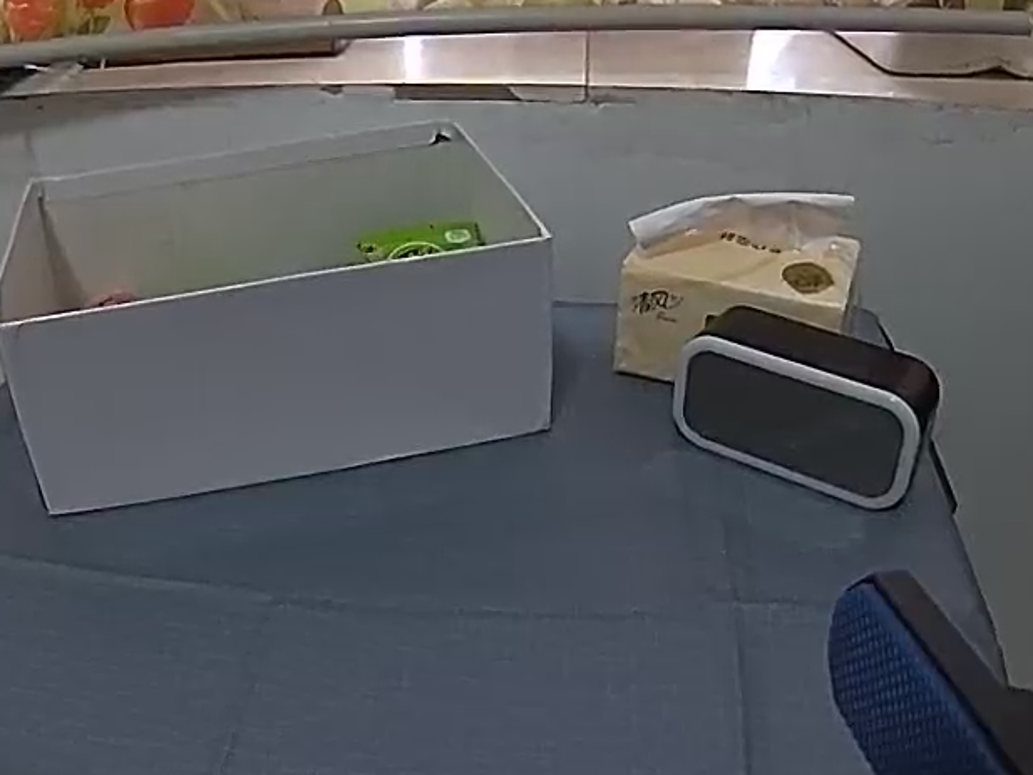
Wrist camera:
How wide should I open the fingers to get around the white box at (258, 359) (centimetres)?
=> I'd put it at 28.1 cm.
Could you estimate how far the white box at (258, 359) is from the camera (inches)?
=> 20.1 in, roughly.
